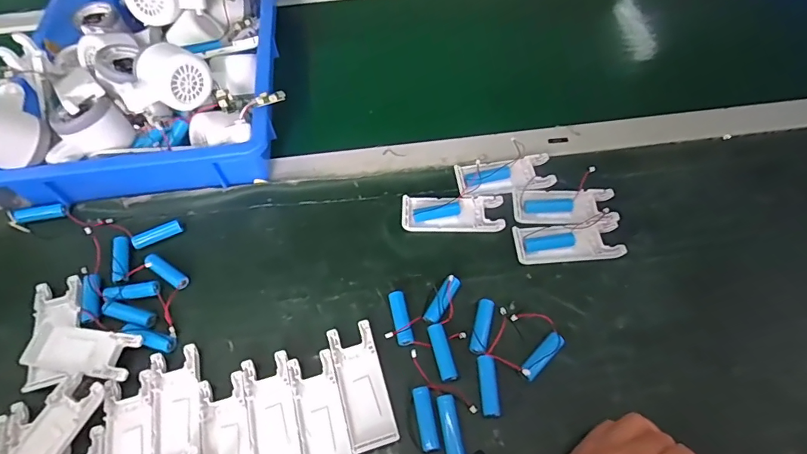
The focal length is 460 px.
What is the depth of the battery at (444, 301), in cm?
43.2
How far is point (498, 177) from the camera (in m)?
0.489
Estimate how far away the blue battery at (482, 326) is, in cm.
42.3
